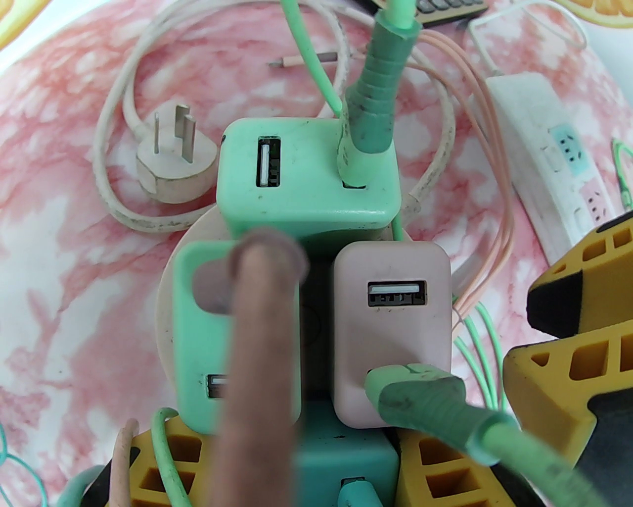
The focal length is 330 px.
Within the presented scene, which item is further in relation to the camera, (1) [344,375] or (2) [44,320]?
(2) [44,320]

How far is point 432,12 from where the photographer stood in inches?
7.09

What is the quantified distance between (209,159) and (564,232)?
0.190 meters

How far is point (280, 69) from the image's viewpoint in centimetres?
16.8

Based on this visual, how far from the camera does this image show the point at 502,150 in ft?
0.549

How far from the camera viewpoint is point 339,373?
0.063m

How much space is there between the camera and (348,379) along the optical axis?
0.205ft

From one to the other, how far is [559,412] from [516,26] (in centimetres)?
36.9

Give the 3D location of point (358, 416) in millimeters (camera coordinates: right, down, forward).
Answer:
(10, 32, 61)

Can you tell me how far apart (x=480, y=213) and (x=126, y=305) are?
0.615 feet

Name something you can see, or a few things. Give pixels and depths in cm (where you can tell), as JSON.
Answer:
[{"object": "teal plug", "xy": [342, 459], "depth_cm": 5.6}, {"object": "cable", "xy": [381, 75]}]

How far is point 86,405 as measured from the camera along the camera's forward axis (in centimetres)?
12.1

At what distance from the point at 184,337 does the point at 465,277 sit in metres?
0.144

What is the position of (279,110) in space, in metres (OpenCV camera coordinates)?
(-0.014, -0.075, 0.162)

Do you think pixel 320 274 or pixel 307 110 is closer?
pixel 320 274

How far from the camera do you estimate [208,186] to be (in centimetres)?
14.2

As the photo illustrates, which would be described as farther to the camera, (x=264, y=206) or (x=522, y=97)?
(x=522, y=97)

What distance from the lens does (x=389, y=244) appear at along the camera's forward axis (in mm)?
67
